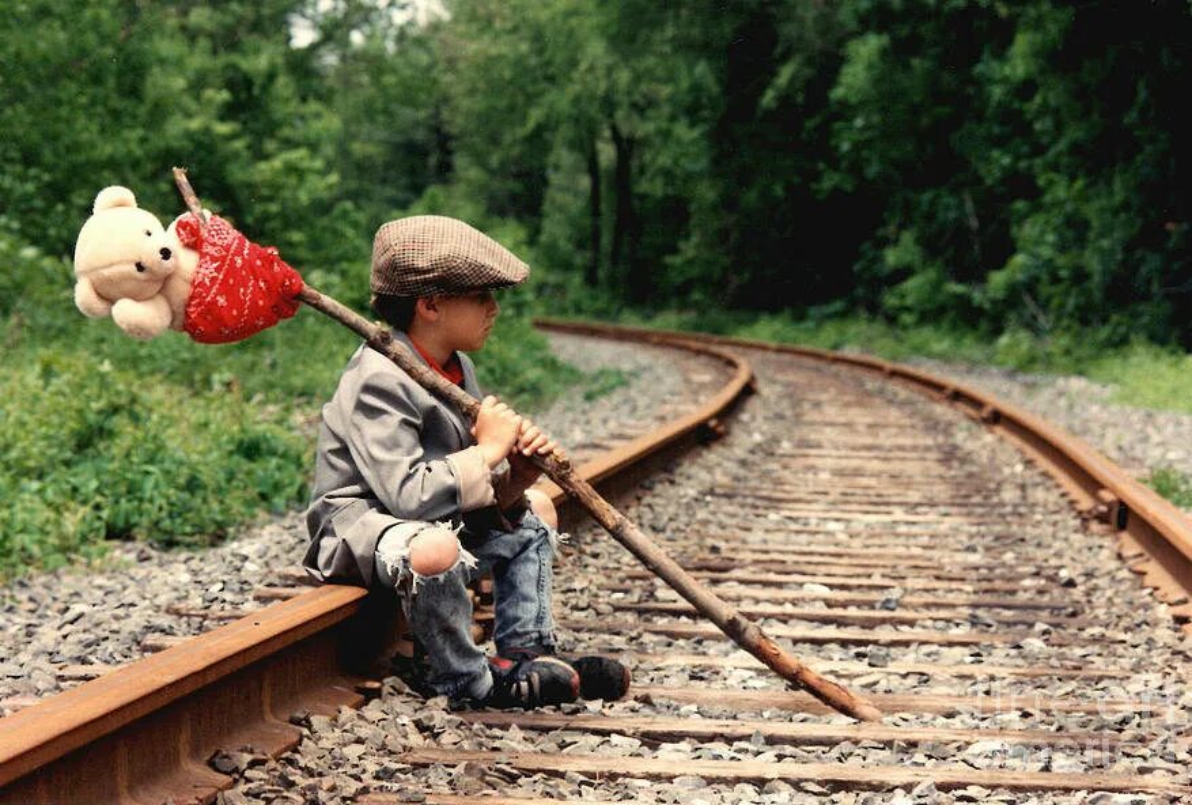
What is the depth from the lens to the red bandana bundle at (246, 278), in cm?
316.0
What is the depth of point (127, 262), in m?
2.986
